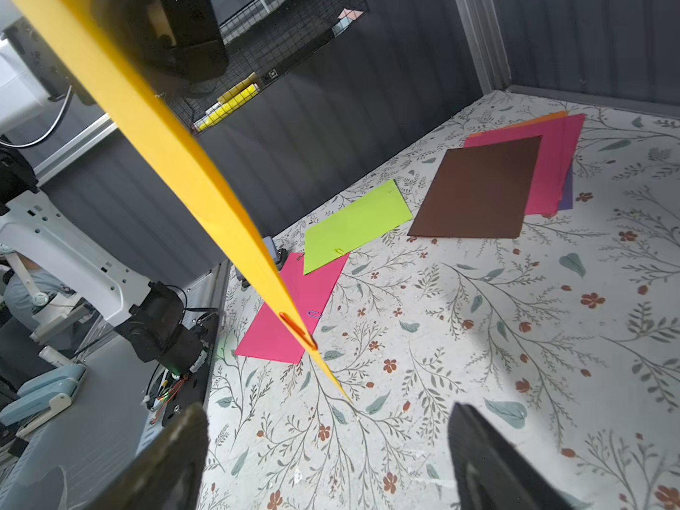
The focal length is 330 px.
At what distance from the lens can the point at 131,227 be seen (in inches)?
29.87

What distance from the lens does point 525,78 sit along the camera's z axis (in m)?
0.659

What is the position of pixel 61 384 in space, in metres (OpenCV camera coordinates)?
(-0.604, 0.260, 0.710)

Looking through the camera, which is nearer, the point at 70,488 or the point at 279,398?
the point at 279,398

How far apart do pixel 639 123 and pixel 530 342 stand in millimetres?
327

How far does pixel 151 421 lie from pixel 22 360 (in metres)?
1.235

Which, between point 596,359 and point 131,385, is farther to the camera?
point 131,385

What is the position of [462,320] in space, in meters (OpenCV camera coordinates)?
(0.131, 0.064, 0.361)

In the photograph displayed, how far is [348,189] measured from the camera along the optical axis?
0.741m

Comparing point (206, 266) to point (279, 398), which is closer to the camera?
point (279, 398)

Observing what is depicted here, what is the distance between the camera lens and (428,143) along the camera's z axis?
0.687m

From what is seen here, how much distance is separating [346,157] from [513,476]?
750mm

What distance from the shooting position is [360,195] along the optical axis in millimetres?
688

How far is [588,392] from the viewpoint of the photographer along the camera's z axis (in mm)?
263

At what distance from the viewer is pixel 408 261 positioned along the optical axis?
46.9cm

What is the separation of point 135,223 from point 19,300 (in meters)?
0.941

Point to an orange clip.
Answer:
(298, 329)

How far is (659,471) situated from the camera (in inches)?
8.58
